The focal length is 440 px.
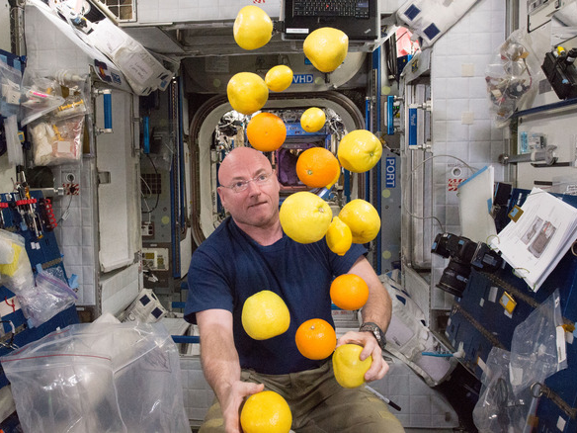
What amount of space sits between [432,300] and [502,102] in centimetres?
166

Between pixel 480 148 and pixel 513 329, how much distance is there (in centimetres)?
157

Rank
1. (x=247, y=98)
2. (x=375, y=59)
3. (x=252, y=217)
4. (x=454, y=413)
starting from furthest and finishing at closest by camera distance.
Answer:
1. (x=375, y=59)
2. (x=454, y=413)
3. (x=252, y=217)
4. (x=247, y=98)

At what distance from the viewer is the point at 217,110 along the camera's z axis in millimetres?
6366

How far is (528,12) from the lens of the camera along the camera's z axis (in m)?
3.26

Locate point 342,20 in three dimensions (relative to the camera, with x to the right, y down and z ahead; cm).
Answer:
(37, -138, 310)

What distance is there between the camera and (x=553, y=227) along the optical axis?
2.41 meters

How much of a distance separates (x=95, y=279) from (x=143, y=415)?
5.38ft

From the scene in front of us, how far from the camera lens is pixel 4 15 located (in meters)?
3.40

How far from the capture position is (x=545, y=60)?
2.83 m

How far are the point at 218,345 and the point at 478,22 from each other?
10.7 ft

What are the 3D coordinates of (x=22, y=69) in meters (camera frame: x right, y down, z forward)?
(-2.23, -1.23, 3.49)

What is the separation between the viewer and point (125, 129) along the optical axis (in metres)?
4.51

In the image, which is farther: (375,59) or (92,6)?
(375,59)

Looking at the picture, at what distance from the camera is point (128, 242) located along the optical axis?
451 centimetres

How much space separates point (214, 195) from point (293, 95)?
253cm

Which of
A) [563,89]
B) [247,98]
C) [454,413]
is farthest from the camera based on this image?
[454,413]

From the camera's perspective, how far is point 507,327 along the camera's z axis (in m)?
2.80

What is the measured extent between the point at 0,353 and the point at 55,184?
1.55 metres

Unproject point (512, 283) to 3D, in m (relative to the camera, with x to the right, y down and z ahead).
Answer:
(1.39, 0.42, 2.86)

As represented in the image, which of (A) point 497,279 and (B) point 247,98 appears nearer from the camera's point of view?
(B) point 247,98

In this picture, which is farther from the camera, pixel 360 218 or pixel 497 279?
pixel 497 279

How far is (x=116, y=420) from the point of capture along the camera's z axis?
2372 mm
